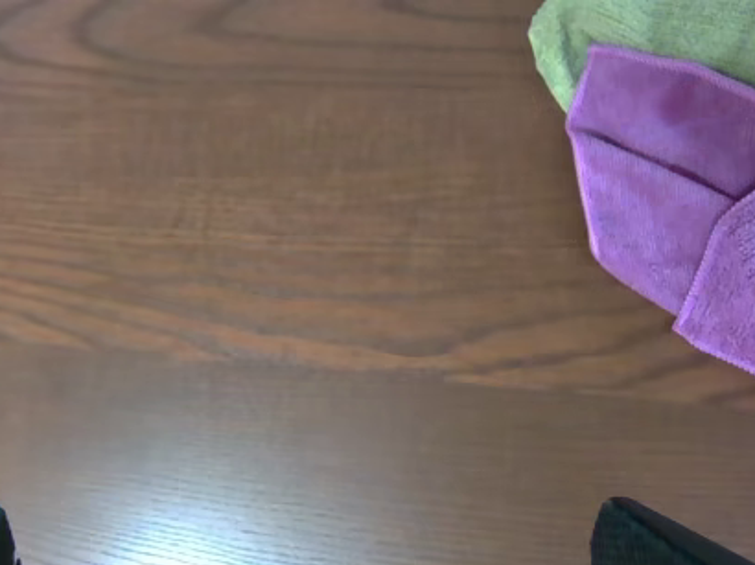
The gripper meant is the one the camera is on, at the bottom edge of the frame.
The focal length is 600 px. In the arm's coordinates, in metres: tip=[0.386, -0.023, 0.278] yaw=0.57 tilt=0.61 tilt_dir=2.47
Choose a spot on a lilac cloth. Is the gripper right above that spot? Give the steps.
Lilac cloth: at (731, 172)
Spot straight below the gripper: (393, 449)
Gap right in the image ≈ 0.188 m
Gap up in the image ≈ 0.155 m
Image right, in the arm's axes = (cos(yaw), sin(yaw)) = (cos(0.57), sin(0.57)) = (0.842, 0.540)
Image up, in the arm's axes = (-sin(yaw), cos(yaw)) = (-0.540, 0.842)
Move = gap right × image right + gap up × image up = 0.188 × (0.842, 0.540) + 0.155 × (-0.540, 0.842) = (0.075, 0.232) m
New position = tip + move = (0.386, -0.023) + (0.075, 0.232) = (0.461, 0.209) m
Length of the move = √(0.075² + 0.232²) = 0.244 m
Lined up (within 0.02 m)? 0.244 ≥ 0.02, so no
